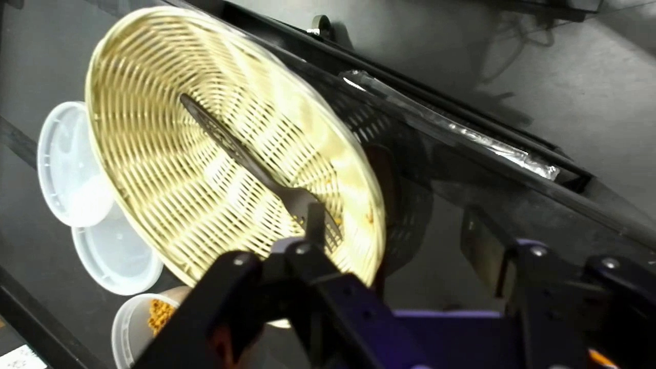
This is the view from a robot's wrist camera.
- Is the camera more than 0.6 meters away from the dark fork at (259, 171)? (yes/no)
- No.
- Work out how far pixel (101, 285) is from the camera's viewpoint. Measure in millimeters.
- Approximately 400 millimeters.
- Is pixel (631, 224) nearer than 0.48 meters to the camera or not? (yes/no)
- Yes.
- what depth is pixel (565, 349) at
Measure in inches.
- Approximately 2.9 inches.
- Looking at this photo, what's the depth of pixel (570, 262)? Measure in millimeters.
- Approximately 211 millimeters.
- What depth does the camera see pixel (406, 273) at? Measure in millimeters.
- Approximately 254 millimeters.
